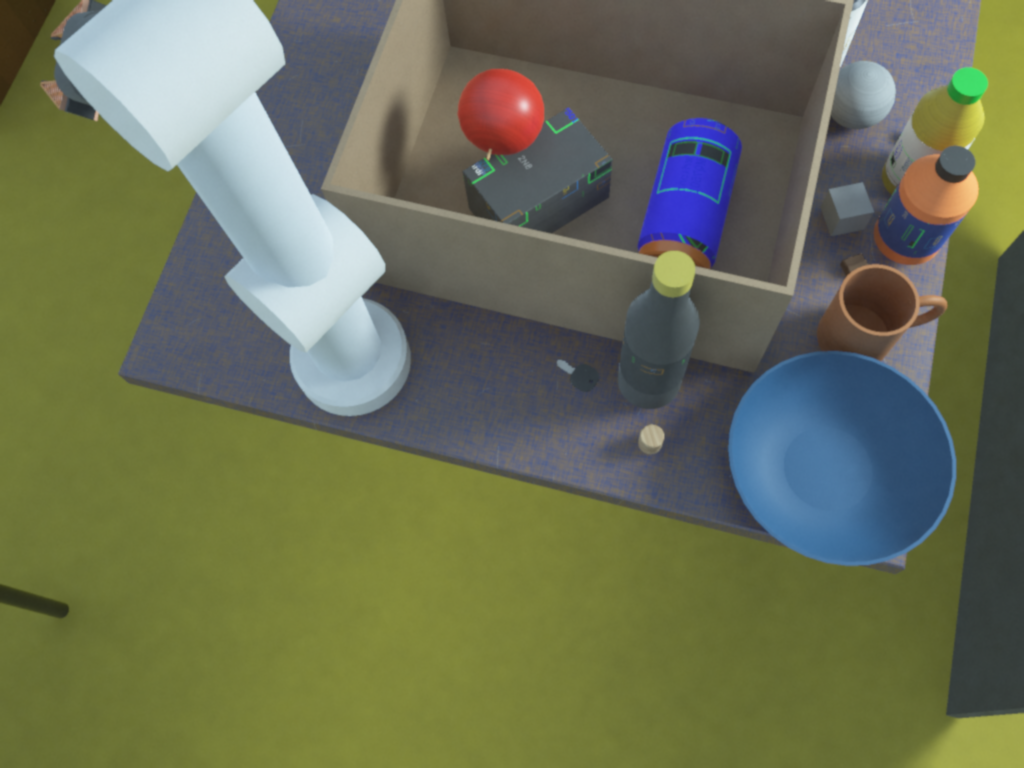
How far is the point at (190, 6) from me, looking through this camera?
A) 53.0 centimetres
B) 80.7 centimetres
A) 53.0 centimetres
How far is the bottle at (939, 123) from me, looking through this camera?
A) 129.0 centimetres
B) 61.1 centimetres
C) 88.8 centimetres
C) 88.8 centimetres
How far is the block at (847, 209) from me, looking through this camera?
A) 95.6 centimetres
B) 44.0 centimetres
A) 95.6 centimetres
How far is the bowl at (842, 458) from me, looking through this camera?
A) 90.1 centimetres
B) 43.2 centimetres
A) 90.1 centimetres
How far is the ball at (862, 95) from me, looking through this camera?
A) 47.1 centimetres
B) 97.1 centimetres
C) 67.6 centimetres
D) 139.4 centimetres
B) 97.1 centimetres
How far is the point at (475, 35) from me, looking through this camera?
A) 105.7 centimetres
B) 317.4 centimetres
C) 183.2 centimetres
D) 550.0 centimetres
A) 105.7 centimetres
The point at (995, 480) and the point at (677, 197): which is further from the camera?
A) the point at (677, 197)
B) the point at (995, 480)
B) the point at (995, 480)
